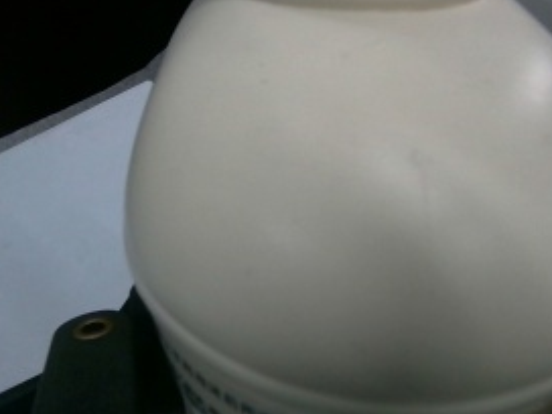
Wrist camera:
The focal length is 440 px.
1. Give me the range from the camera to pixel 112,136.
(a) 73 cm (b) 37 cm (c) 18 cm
b
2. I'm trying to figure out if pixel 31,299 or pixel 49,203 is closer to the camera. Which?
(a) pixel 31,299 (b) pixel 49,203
a
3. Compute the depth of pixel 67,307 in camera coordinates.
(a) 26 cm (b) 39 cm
a
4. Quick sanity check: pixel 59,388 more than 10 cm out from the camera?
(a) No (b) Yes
a
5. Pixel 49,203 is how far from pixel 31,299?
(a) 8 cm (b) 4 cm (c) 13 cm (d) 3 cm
a
